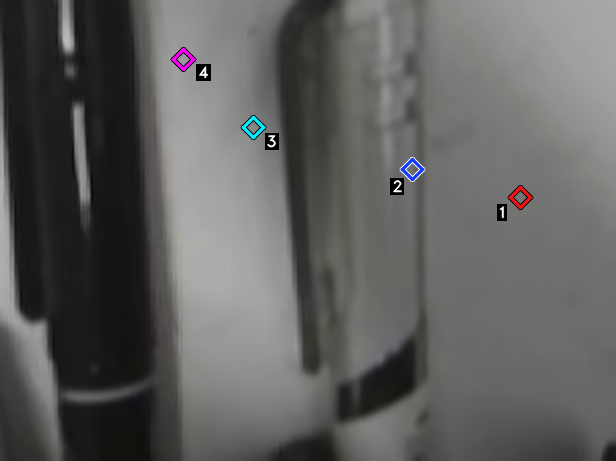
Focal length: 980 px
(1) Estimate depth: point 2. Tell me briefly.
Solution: It's about 11.1 centimetres away.
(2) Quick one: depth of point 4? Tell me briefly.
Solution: Around 11.3 centimetres.
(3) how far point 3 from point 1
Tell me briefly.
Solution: Straight line: 3.3 centimetres.
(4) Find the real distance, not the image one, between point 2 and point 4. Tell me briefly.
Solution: roughly 2.8 centimetres
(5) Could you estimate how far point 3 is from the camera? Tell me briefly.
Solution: 11.5 centimetres, roughly.
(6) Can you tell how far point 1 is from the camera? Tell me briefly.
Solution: Point 1 sits about 11.8 centimetres away.
